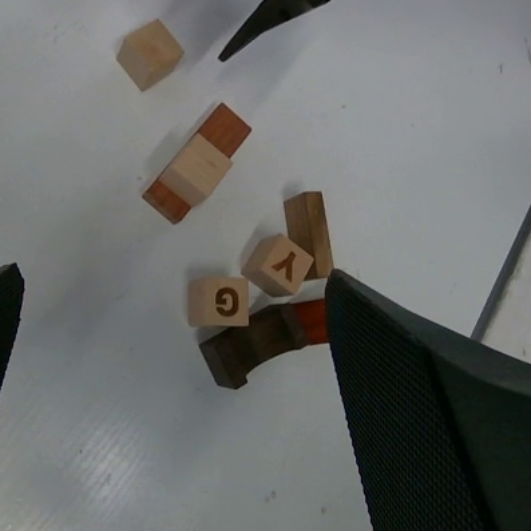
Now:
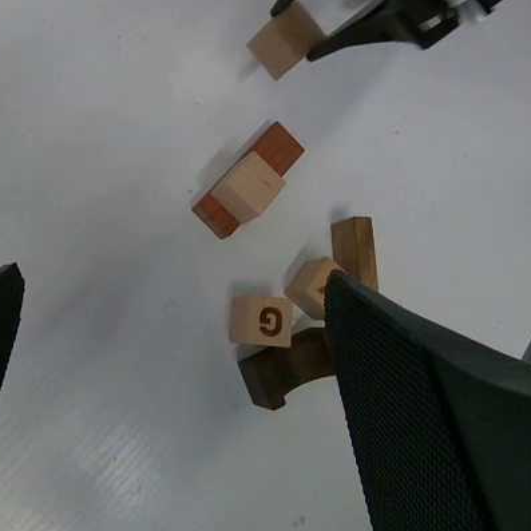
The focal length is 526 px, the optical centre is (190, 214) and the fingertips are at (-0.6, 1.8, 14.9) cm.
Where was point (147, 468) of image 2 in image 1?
[115, 458]
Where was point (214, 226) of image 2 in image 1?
[166, 212]
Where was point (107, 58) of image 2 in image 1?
[45, 50]
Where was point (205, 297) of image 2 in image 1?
[161, 283]
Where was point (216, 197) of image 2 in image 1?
[165, 183]
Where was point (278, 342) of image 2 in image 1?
[236, 322]
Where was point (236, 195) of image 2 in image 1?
[184, 180]
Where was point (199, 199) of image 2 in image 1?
[149, 186]
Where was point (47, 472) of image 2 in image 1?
[12, 471]
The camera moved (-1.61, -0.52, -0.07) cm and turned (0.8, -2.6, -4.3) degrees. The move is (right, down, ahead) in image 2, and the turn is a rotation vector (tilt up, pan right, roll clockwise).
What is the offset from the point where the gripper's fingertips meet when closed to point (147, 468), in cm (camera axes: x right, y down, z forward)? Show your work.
In image 1: (115, 458)
Lens distortion: small
With the camera's turn undone = (115, 458) rotated by (-0.8, 2.6, 4.3) degrees = (120, 460)
Disparity in x = 120 - 147 = -27 px
Pixels from centre = 120 - 190 = -70 px
Depth = (focal length · move right - pixels from centre · move ahead) / disparity = (526 · (-1.61) - (-70) · (-0.07)) / (-27) = (-846.86 - 4.9) / (-27) = -851.76 / (-27) = 31.5 cm
Right of the camera = (x - centre x) · depth / focal length = (147 - 190) · 31.5 / 526 = -2.6 cm
Down from the camera = (y - centre y) · depth / focal length = (468 - 214) · 31.5 / 526 = 15.2 cm
From the fingertips = (right, down, depth) - fingertips = (-2.6, 15.2, 31.5) - (-0.6, 1.8, 14.9) = (-2.0, 13.4, 16.6) cm
Between the fingers? no
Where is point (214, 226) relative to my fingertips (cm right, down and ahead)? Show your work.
In image 1: (166, 212)
Lens distortion: small
With the camera's turn undone = (166, 212) rotated by (-0.8, 2.6, 4.3) degrees = (190, 218)
Disparity in x = 190 - 214 = -24 px
Pixels from centre = 190 - 190 = 0 px
Depth = (focal length · move right - pixels from centre · move ahead) / disparity = (526 · (-1.61) - 0 · (-0.07)) / (-24) = (-846.86 - 0) / (-24) = -846.86 / (-24) = 35.3 cm
Right of the camera = (x - centre x) · depth / focal length = (214 - 190) · 35.3 / 526 = 1.6 cm
Down from the camera = (y - centre y) · depth / focal length = (226 - 214) · 35.3 / 526 = 0.8 cm
From the fingertips = (right, down, depth) - fingertips = (1.6, 0.8, 35.3) - (-0.6, 1.8, 14.9) = (2.2, -1.0, 20.4) cm
Between the fingers? no
